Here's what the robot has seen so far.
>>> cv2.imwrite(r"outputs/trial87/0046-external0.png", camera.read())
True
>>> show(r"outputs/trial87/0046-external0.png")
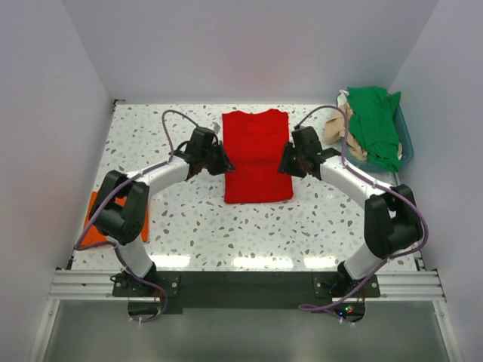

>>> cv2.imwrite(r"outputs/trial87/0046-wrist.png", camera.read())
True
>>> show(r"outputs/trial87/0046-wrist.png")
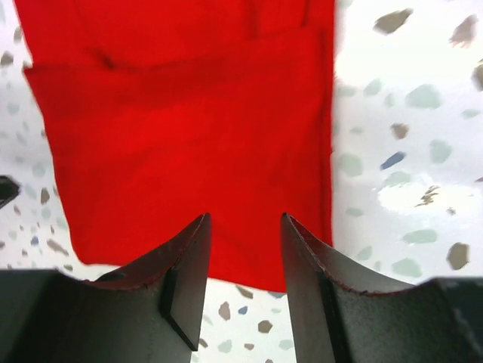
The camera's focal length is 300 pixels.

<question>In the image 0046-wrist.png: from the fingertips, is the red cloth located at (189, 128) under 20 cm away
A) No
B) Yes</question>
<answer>B</answer>
